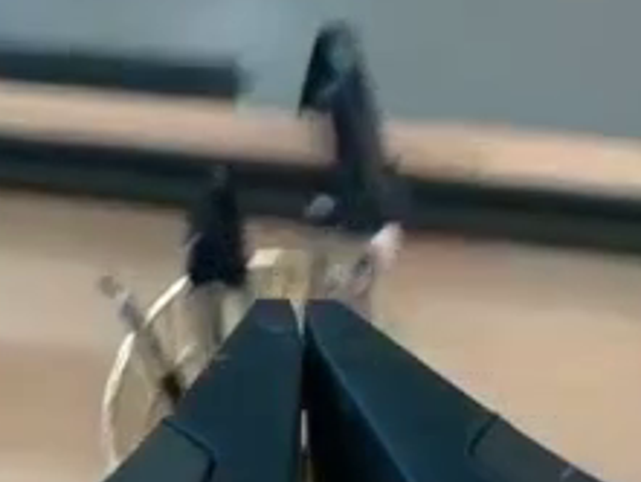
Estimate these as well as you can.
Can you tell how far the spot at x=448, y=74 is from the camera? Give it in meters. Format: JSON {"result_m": 1.290}
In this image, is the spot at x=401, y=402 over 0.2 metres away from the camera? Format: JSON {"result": false}
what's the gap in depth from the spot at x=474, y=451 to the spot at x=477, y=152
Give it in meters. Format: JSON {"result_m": 0.272}
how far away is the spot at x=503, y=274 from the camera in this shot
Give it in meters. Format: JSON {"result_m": 0.316}
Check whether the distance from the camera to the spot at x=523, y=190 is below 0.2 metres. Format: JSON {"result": false}
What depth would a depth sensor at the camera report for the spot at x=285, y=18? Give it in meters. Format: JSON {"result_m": 1.296}
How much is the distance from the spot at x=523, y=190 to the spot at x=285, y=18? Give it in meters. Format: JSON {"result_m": 1.014}
